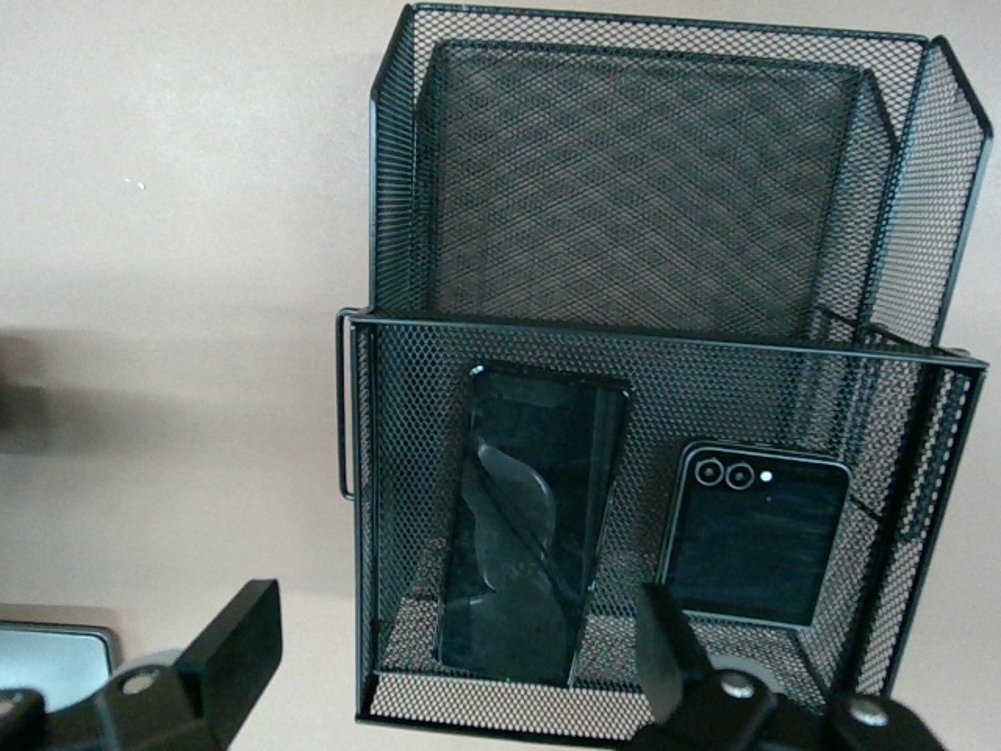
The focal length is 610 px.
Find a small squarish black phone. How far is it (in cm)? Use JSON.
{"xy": [756, 531], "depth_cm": 26.2}
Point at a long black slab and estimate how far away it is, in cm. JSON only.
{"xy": [530, 540], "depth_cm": 27.8}
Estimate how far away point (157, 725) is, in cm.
9.5
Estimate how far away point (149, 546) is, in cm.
44.9
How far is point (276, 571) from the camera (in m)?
0.45
